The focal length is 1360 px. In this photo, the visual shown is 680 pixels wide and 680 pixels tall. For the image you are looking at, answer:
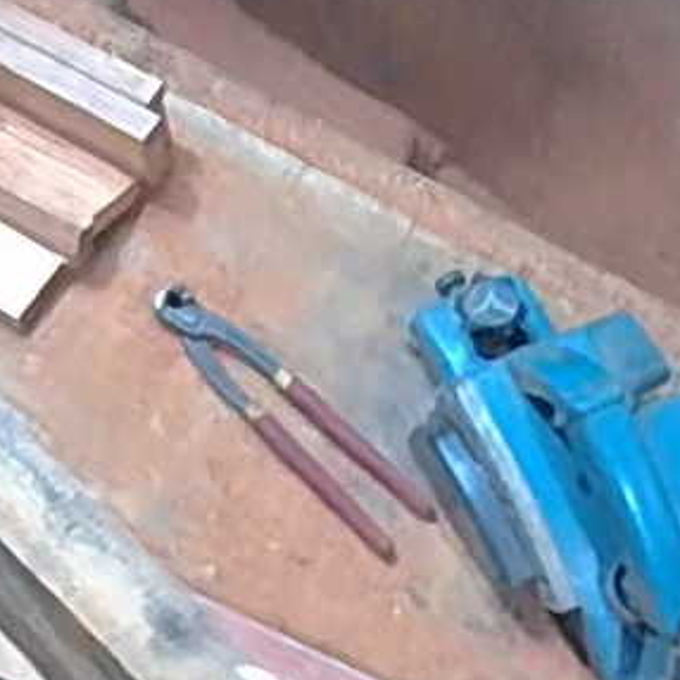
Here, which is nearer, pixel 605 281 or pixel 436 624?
pixel 436 624

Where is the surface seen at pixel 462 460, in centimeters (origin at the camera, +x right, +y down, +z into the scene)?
(7.3, 7.1, 83.6)

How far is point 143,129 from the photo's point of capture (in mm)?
895

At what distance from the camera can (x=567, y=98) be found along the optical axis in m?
2.05

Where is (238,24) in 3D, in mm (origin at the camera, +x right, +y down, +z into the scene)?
(-121, -378, 1607)

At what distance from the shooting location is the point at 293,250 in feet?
3.12

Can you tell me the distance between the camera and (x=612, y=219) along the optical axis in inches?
77.40

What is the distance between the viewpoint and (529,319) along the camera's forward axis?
0.86 meters

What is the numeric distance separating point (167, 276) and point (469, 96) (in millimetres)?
1175

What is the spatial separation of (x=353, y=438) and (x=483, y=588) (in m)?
0.12

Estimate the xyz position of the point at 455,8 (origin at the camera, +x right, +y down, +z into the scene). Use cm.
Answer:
(17.9, -51.4, 208.6)

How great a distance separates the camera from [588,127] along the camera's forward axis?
202.9 cm

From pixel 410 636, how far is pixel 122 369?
250mm

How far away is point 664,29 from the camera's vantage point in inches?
82.84

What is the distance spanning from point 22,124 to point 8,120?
11 millimetres

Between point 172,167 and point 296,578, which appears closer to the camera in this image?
point 296,578

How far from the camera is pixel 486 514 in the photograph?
82.4cm

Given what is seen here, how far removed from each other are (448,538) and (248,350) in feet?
0.57

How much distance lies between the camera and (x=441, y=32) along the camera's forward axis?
6.786 ft

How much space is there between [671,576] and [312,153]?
15.72 inches
